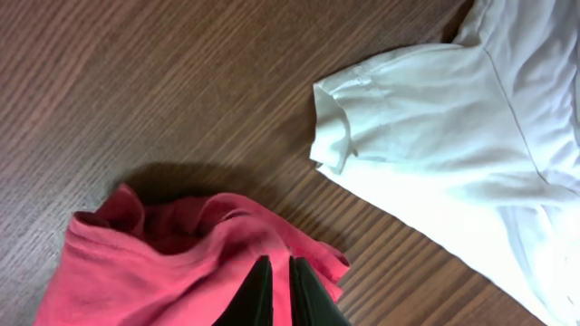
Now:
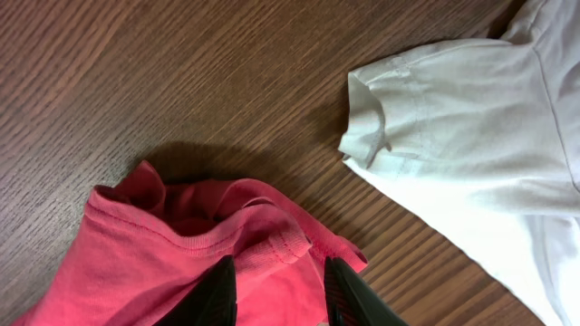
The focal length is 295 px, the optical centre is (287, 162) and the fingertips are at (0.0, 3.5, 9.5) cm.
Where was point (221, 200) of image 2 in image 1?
[200, 216]
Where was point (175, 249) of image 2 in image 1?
[157, 268]
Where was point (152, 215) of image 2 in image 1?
[132, 236]
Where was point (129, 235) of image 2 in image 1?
[110, 259]
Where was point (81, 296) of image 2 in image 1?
[66, 324]
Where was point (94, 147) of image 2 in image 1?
[73, 174]
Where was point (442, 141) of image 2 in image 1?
[407, 143]
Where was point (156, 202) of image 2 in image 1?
[135, 223]
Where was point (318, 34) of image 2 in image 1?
[281, 50]
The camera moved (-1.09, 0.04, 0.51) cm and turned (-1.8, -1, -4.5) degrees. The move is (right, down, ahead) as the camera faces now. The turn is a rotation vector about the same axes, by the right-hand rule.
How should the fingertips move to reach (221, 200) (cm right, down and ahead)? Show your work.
In image 1: (200, 216)
Lens distortion: small
With the camera's turn undone = (200, 216) rotated by (1.8, 1, 4.5) degrees = (202, 200)
Shift in x = 202 - 221 = -19 px
Pixels from centre = 202 - 287 = -85 px
Depth = (focal length × move right - pixels from centre × move ahead) / shift = (295 × (-1.09) - (-85) × 0.51) / (-19) = (-321.55 - (-43.35)) / (-19) = -278.2 / (-19) = 14.6 cm
Right of the camera = (x - centre x) × depth / focal length = (221 - 287) × 14.6 / 295 = -3.3 cm
Down from the camera = (y - centre y) × depth / focal length = (200 - 162) × 14.6 / 295 = 1.9 cm
Offset = (right, down, depth) - fingertips = (-3.3, 1.9, 14.6) - (0.0, 3.5, 9.5) = (-3.3, -1.6, 5.1) cm
Between the fingers? no
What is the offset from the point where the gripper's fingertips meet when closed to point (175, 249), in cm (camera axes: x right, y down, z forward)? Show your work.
In image 1: (157, 268)
Lens distortion: small
With the camera's turn undone = (157, 268) rotated by (1.8, 1, 4.5) degrees = (157, 247)
Shift in x = 157 - 175 = -18 px
Pixels from centre = 157 - 287 = -130 px
Depth = (focal length × move right - pixels from centre × move ahead) / shift = (295 × (-1.09) - (-130) × 0.51) / (-18) = (-321.55 - (-66.3)) / (-18) = -255.25 / (-18) = 14.2 cm
Right of the camera = (x - centre x) × depth / focal length = (175 - 287) × 14.2 / 295 = -5.4 cm
Down from the camera = (y - centre y) × depth / focal length = (249 - 162) × 14.2 / 295 = 4.2 cm
Offset = (right, down, depth) - fingertips = (-5.4, 4.2, 14.2) - (0.0, 3.5, 9.5) = (-5.4, 0.7, 4.7) cm
Between the fingers? no
